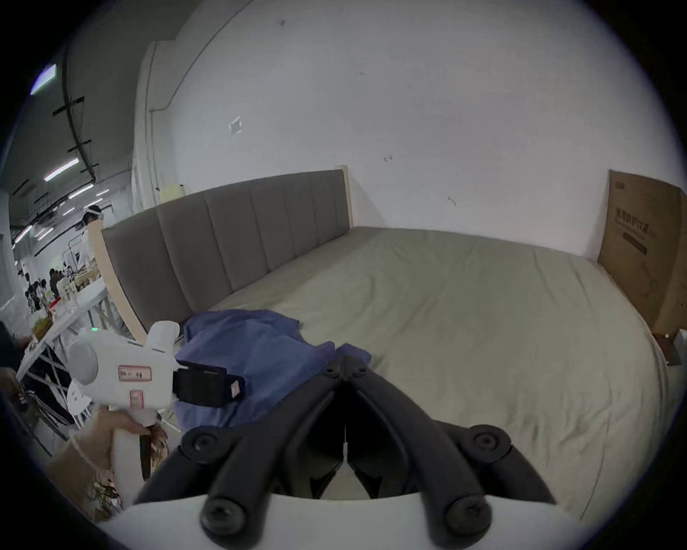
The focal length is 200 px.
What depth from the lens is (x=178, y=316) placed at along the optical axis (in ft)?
1.530

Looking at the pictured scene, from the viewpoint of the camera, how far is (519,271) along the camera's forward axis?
518 millimetres

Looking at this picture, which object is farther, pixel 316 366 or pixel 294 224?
pixel 294 224

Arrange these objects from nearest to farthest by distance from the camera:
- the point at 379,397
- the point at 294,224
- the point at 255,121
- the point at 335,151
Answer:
the point at 379,397 < the point at 294,224 < the point at 335,151 < the point at 255,121

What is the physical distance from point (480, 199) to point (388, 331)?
33.16 inches

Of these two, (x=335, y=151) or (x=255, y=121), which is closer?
(x=335, y=151)

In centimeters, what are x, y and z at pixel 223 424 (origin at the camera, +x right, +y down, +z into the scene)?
(-18.6, 23.3, 22.4)

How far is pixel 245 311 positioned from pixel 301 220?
49.9cm

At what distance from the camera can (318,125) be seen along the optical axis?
1.034 meters

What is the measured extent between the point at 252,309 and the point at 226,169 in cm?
185.3

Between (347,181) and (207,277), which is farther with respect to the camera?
(347,181)

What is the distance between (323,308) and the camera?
498 mm

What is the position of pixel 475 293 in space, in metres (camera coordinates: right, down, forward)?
(0.345, 0.047, 0.459)

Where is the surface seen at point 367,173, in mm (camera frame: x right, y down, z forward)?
(136, -572, 1047)

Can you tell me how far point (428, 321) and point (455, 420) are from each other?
22.2cm

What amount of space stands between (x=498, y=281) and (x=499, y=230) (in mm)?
501

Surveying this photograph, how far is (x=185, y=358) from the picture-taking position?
0.328 m

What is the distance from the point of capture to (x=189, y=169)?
6.685ft

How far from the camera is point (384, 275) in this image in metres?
0.610

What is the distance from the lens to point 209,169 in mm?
1800

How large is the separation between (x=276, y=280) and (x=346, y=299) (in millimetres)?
286

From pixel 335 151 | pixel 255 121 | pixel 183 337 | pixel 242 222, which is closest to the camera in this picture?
pixel 183 337

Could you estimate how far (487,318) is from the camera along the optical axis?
37.2 cm
